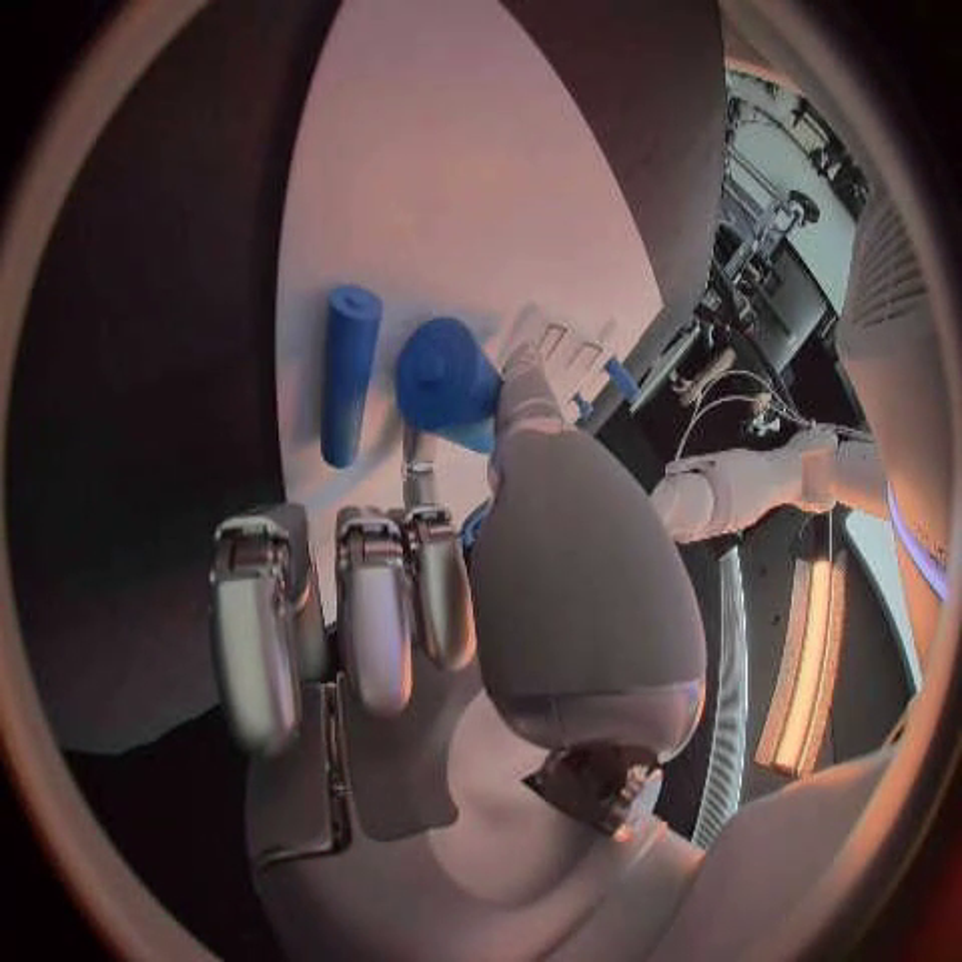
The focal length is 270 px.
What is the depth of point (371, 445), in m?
0.121
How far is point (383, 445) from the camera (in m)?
0.127
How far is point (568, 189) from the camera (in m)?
0.080
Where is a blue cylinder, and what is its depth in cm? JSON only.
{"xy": [351, 369], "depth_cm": 6.5}
